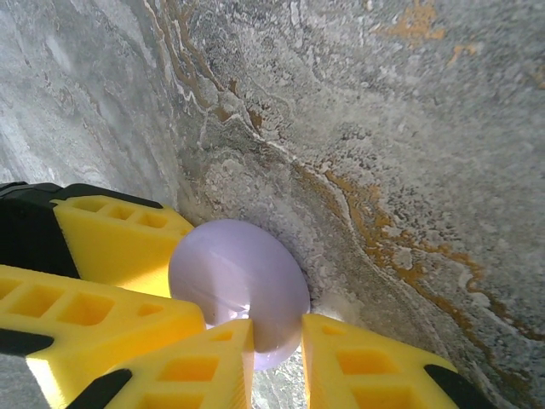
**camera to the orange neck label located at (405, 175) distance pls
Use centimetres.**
There isn't an orange neck label in this view.

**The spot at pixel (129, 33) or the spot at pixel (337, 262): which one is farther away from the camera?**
the spot at pixel (129, 33)

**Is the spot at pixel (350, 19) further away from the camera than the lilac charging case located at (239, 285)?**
no

